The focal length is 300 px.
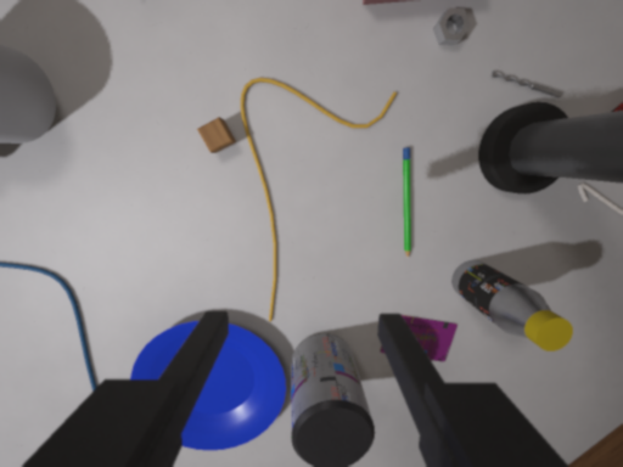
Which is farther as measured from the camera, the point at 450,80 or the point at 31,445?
the point at 31,445

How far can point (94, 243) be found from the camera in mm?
321

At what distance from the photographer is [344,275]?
0.35 meters

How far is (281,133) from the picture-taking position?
0.30m

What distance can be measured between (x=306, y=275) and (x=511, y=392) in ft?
1.04

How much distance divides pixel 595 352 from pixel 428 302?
238mm

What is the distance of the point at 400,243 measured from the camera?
340 millimetres

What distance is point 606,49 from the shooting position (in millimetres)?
304

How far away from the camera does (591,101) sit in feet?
1.04

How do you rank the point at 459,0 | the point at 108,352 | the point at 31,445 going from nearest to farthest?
the point at 459,0 → the point at 108,352 → the point at 31,445

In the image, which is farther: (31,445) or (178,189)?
(31,445)

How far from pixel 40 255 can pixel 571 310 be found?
610 millimetres

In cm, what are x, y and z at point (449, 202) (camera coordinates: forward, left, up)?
(33.2, -15.1, 3.4)

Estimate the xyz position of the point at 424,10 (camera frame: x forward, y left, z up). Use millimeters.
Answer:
(287, -106, 210)

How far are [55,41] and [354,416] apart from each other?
425mm

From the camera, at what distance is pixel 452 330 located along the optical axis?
37.0 centimetres

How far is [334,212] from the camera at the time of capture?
1.075 ft

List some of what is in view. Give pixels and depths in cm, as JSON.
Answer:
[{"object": "card", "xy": [432, 336], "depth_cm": 37.0}, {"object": "can", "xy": [329, 404], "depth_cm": 25.6}, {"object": "cube", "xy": [217, 135], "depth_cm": 28.0}, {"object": "nut", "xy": [459, 22], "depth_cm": 28.4}, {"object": "pen", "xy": [407, 200], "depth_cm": 32.2}, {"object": "plate", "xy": [229, 389], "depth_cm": 36.7}]
